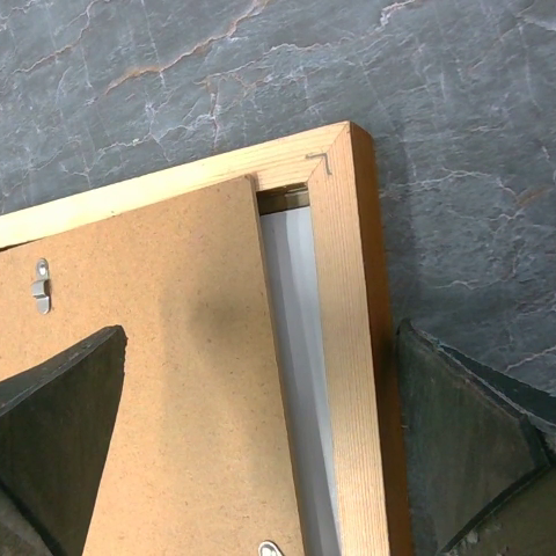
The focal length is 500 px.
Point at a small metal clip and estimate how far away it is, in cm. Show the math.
Pixel: (41, 286)
Endpoints: (39, 260), (41, 313)
Apparent size = √((41 − 39)² + (313 − 260)²) = 53 px
True size ≈ 2.4 cm
Depth = focal length × true size ÷ apparent size = 500 × 2.4 ÷ 53 = 22.6 cm
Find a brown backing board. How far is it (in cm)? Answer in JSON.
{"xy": [156, 271], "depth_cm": 18.5}
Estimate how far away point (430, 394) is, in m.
0.118
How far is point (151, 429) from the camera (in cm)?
18.9
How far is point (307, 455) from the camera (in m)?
0.161
